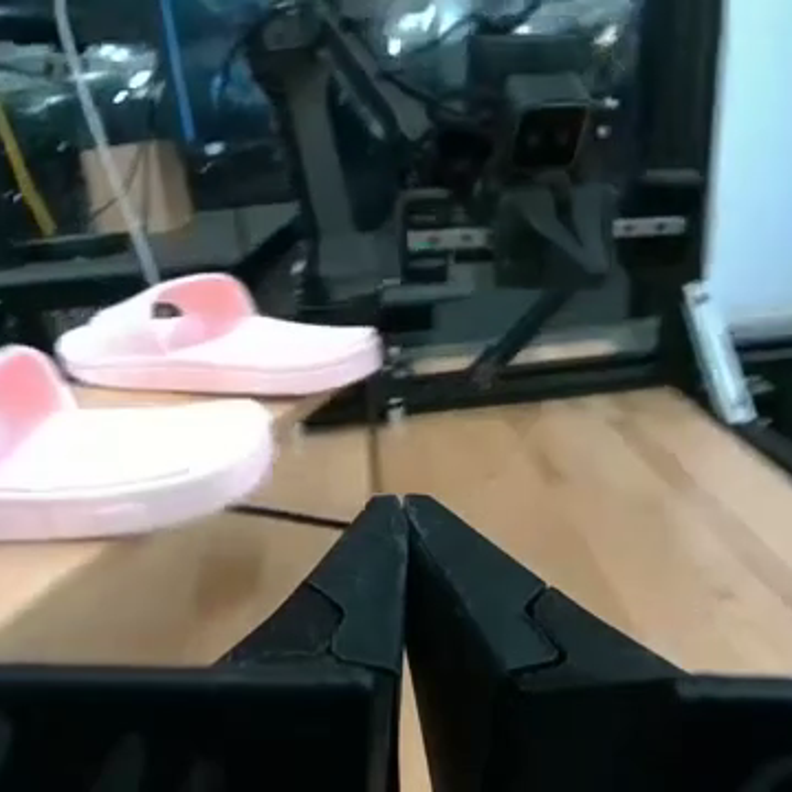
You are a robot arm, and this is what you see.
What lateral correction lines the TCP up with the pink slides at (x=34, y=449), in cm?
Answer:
Left: 15.3 cm.
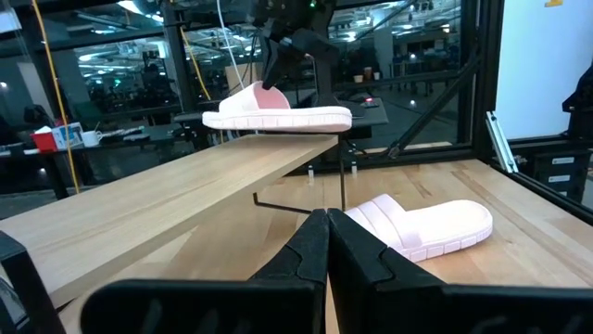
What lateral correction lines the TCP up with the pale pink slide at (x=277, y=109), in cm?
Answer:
Left: 4.4 cm.
